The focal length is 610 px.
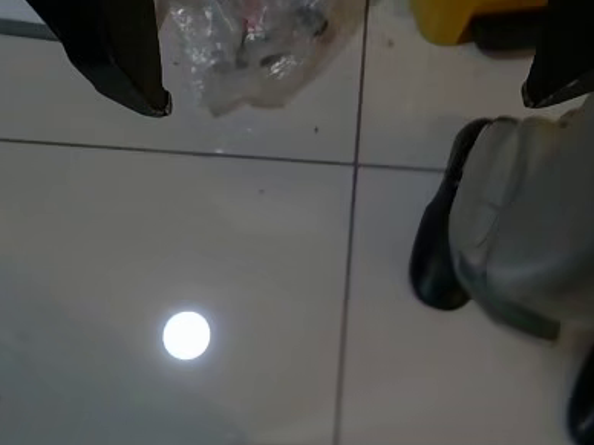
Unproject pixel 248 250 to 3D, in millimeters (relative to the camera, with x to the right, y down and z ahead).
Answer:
(-48, 27, 601)

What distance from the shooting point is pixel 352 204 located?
0.607 meters

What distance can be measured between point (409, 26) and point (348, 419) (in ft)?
1.314

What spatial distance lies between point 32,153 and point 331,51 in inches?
13.03

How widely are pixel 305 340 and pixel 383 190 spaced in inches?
6.55

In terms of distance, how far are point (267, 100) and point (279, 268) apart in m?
0.171

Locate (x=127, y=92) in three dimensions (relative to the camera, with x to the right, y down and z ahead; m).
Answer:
(-0.027, -0.021, 0.095)

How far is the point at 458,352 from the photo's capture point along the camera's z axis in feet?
1.923

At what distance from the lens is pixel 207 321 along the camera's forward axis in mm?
590

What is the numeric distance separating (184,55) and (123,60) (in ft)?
1.806

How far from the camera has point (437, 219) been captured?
0.543 meters

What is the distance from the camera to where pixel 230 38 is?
23.57 inches

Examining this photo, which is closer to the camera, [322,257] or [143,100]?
[143,100]

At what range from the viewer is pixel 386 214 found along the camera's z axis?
609 mm

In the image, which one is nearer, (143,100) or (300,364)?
(143,100)

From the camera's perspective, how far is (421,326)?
59.2cm

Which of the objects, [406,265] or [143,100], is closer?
[143,100]

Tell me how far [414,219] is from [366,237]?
0.051 m

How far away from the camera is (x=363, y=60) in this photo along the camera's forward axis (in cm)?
62.1

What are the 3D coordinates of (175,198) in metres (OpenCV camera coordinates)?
(-0.122, -0.025, 0.607)

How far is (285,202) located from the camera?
0.606 metres
